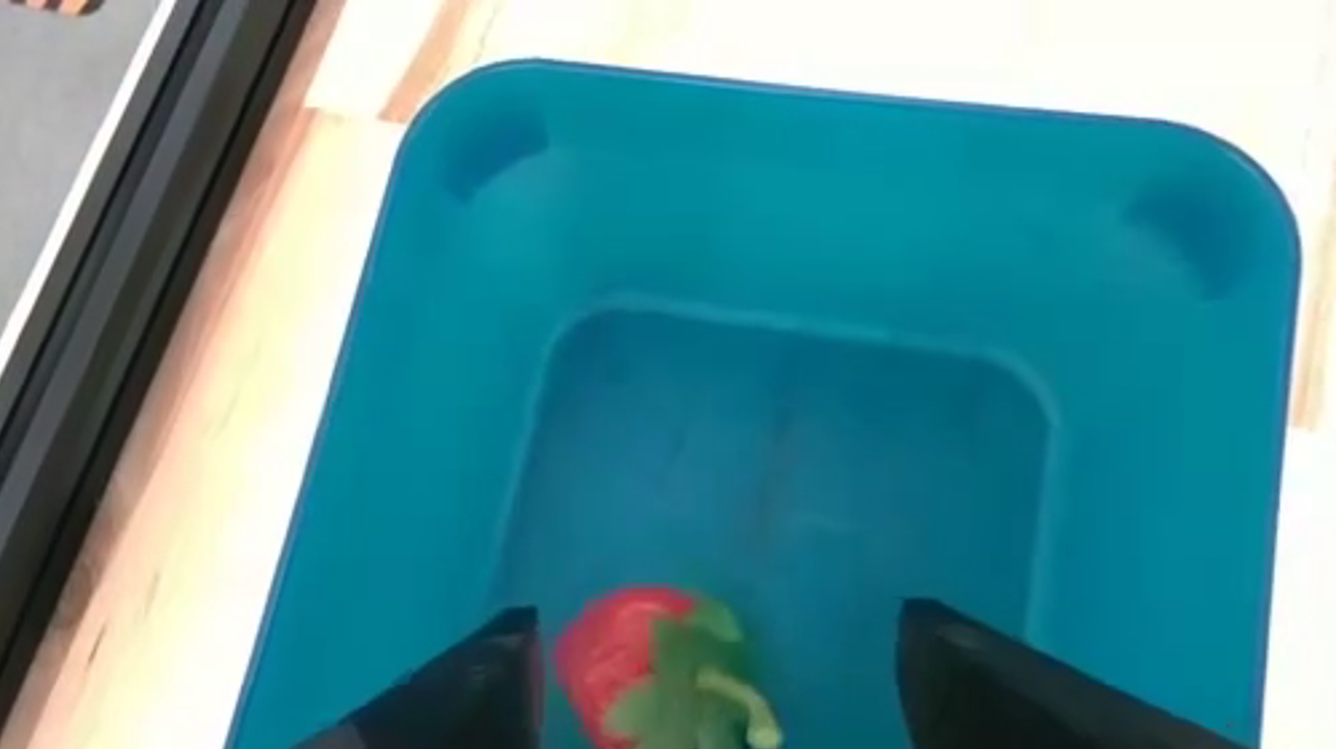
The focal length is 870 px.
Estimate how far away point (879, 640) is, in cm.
16.9
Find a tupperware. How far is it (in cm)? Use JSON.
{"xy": [842, 322], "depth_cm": 18.0}
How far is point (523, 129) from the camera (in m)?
0.141
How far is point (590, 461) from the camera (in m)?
0.185
